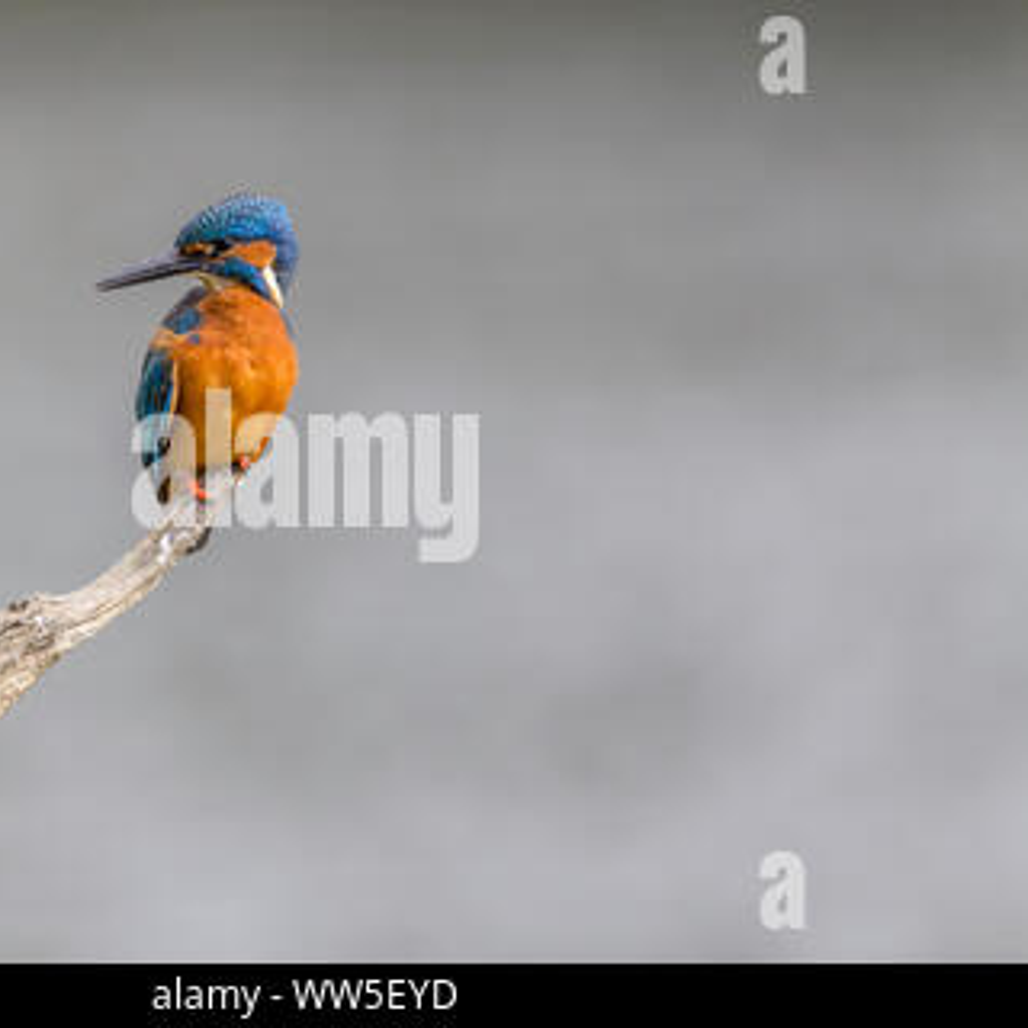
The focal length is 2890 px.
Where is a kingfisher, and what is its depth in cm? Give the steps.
Position in the image: (216, 345)
Opposite edges: (197, 499), (248, 194)
Apparent size = sqrt((248 - 197)^2 + (499 - 194)^2) = 309 px
Real size ≈ 12.3 cm
Depth = focal length * real size / apparent size = 2890 * 12.3 / 309 = 115.0 cm
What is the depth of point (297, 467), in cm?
121.2
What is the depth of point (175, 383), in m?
1.154
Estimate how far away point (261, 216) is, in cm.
113.3
